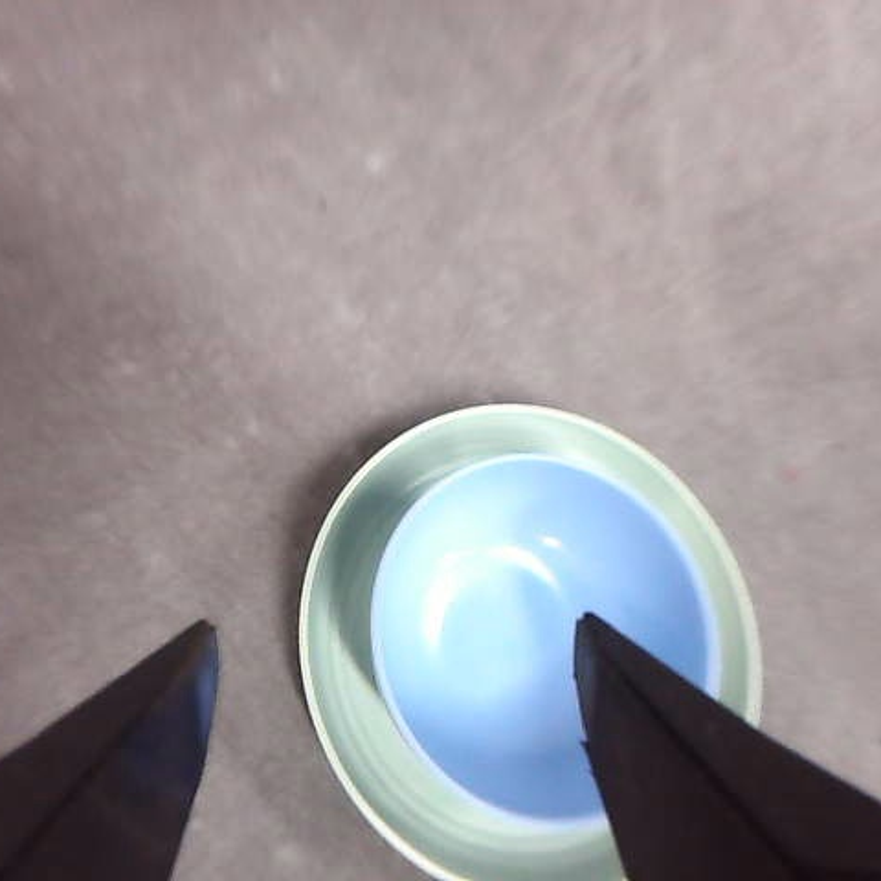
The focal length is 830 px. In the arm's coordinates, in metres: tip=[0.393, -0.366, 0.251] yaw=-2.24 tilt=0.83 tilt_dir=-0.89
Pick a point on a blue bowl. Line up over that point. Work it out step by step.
Blue bowl: at (518, 546)
Where the gripper would land: (270, 764)
Error right in the picture ≈ 0.104 m
Error up in the picture ≈ 0.093 m
Picture right, in the arm's axes = (cos(yaw), sin(yaw)) = (cos(-2.24), sin(-2.24)) = (-0.620, -0.784)
Picture up, in the arm's axes = (-sin(yaw), cos(yaw)) = (0.784, -0.620)
Move = error right × picture right + error up × picture up = 0.104 × (-0.620, -0.784) + 0.093 × (0.784, -0.620) = (0.008, -0.139) m
Target = tip + move = (0.393, -0.366) + (0.008, -0.139) = (0.401, -0.505) m
Length of the move = √(0.008² + (-0.139)²) = 0.139 m
Lined up before the move (within 0.02 m)? 0.139 ≥ 0.02, so no
